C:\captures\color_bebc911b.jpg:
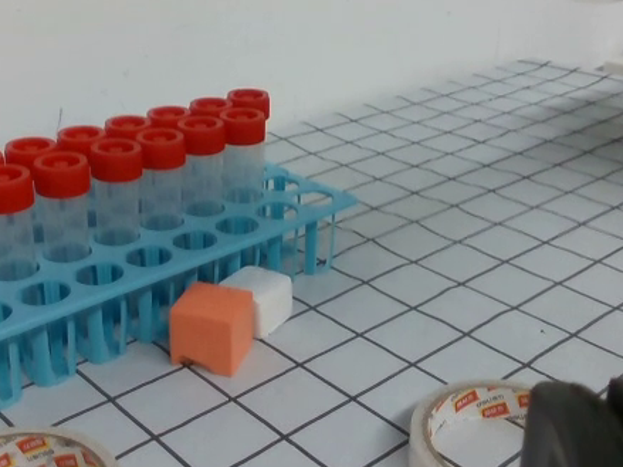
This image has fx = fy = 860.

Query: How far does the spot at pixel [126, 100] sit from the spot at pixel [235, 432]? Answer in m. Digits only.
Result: 0.391
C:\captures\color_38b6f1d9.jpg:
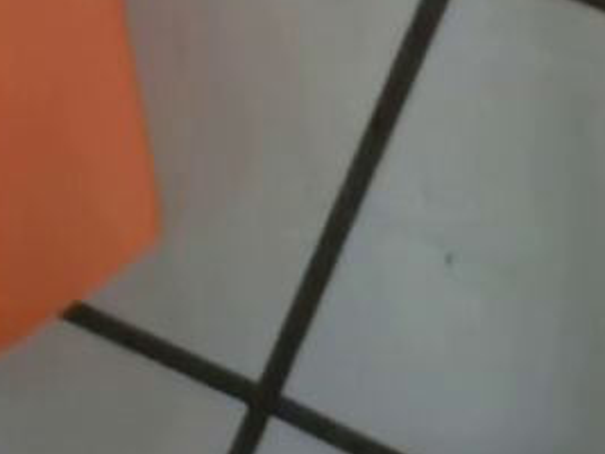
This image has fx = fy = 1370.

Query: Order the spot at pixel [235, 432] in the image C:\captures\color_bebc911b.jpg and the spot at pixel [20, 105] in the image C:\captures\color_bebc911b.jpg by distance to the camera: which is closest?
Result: spot at pixel [235, 432] in the image C:\captures\color_bebc911b.jpg
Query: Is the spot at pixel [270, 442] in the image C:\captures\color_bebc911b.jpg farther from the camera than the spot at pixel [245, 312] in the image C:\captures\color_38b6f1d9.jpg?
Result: yes
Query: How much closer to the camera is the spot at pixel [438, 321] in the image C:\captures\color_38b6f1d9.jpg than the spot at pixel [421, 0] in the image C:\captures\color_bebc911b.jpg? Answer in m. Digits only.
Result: 0.838
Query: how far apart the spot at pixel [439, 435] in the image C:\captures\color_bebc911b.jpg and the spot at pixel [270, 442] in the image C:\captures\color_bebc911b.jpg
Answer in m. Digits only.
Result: 0.084
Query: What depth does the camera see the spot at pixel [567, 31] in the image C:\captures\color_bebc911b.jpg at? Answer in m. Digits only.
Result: 1.227
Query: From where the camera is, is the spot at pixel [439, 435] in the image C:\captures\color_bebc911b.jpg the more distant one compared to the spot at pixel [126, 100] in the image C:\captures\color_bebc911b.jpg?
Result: no
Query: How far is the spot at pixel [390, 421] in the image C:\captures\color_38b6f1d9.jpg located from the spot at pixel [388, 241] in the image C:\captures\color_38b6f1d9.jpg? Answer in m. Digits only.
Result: 0.019
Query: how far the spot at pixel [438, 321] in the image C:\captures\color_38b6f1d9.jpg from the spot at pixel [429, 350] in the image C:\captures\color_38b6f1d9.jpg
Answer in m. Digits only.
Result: 0.003
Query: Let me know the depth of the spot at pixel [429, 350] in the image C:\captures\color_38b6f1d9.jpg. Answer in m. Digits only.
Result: 0.142
